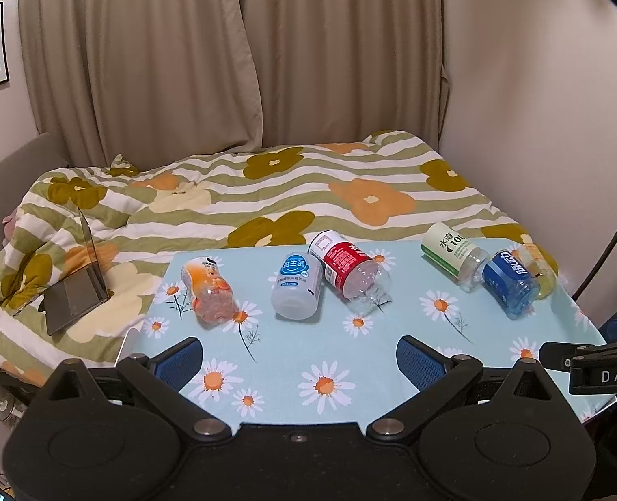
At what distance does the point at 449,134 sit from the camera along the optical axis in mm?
1349

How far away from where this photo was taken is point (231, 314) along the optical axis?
0.40m

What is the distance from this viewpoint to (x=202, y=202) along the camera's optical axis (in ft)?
3.30

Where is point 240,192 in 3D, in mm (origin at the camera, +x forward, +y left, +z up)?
(1074, 246, 213)

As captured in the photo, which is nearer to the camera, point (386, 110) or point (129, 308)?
point (129, 308)

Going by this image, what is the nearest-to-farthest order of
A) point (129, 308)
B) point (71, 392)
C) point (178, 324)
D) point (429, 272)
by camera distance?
point (71, 392), point (178, 324), point (429, 272), point (129, 308)

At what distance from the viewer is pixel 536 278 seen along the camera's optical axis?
0.37 m

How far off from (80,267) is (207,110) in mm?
911

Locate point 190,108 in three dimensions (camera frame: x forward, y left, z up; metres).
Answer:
(1.275, 0.564, 0.696)

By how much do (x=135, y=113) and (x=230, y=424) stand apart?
156.9cm

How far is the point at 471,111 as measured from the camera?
3.701ft

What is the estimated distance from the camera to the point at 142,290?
27.05 inches

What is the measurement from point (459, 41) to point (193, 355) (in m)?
1.57

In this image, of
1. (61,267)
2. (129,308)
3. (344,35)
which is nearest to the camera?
(129,308)

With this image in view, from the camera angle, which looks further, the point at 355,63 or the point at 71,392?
the point at 355,63

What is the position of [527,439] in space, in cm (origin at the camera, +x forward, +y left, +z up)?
(4.4, -5.0, -4.1)

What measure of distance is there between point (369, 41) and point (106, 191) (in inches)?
53.42

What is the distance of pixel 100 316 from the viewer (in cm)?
60.7

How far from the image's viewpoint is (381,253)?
1.616 feet

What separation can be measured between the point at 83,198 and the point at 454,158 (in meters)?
1.65

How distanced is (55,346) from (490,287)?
3.201ft

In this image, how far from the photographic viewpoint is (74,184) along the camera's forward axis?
3.021 feet

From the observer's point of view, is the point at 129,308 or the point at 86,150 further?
the point at 86,150
